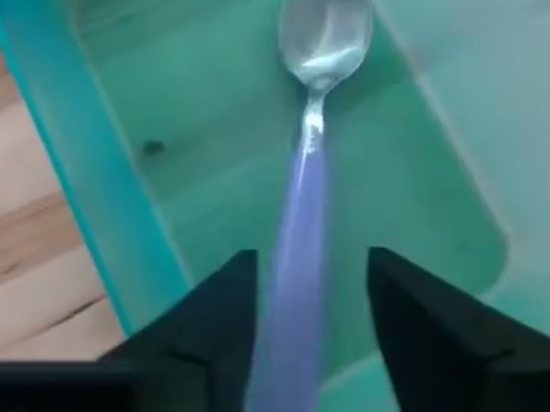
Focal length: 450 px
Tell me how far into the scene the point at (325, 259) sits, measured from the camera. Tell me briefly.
6 in from the camera.
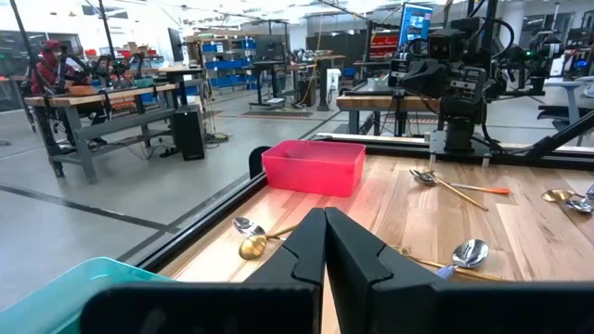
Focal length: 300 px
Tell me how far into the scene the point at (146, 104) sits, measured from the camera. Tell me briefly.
153 in from the camera.
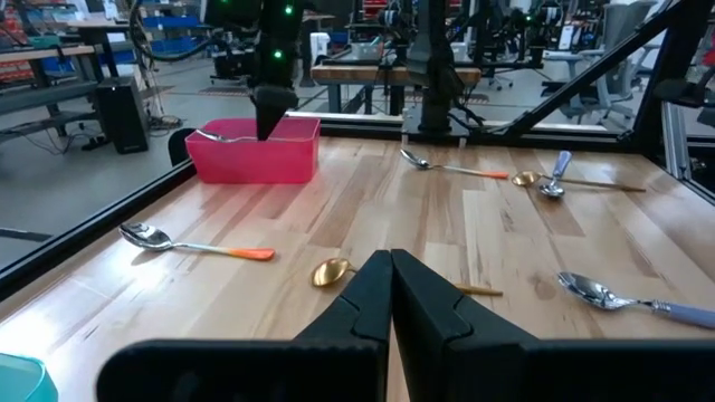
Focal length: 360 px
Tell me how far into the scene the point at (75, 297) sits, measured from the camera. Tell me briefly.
13 in from the camera.
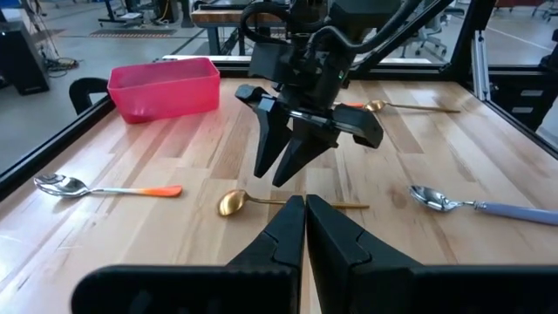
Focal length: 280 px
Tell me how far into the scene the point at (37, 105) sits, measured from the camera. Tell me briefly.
103 in from the camera.
